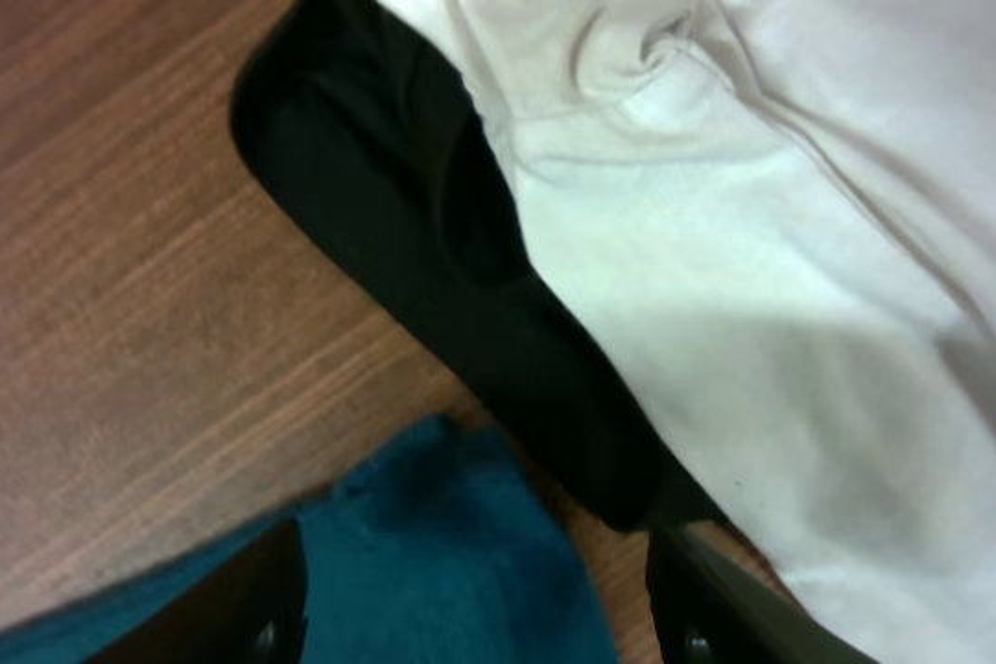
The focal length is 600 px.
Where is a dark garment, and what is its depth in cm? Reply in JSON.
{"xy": [358, 135], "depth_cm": 12.9}
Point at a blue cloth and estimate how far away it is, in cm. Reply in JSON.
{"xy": [449, 581], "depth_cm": 12.1}
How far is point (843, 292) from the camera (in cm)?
9.8
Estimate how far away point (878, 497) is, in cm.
10.2
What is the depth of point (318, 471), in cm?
13.2
